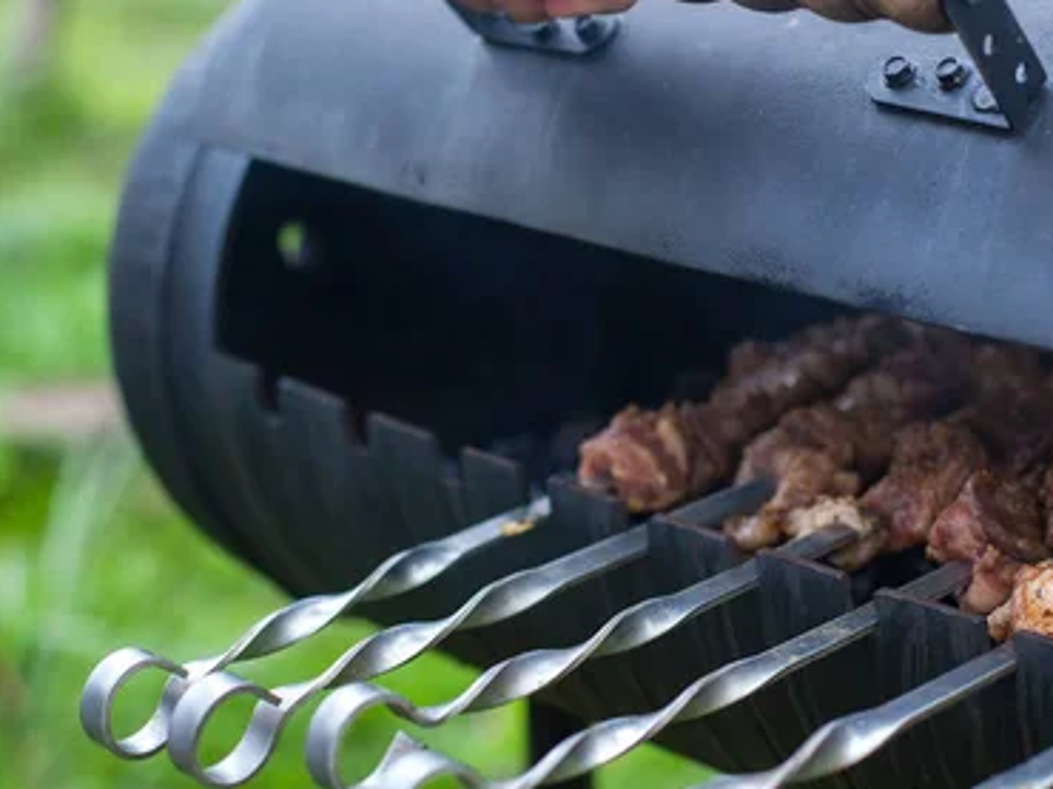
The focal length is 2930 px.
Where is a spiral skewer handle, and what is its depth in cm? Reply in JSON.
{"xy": [527, 665], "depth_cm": 99.2}
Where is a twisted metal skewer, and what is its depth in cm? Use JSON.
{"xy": [633, 724], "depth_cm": 95.2}
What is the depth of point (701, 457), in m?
1.255
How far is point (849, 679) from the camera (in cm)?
107.7
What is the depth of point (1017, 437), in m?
1.260
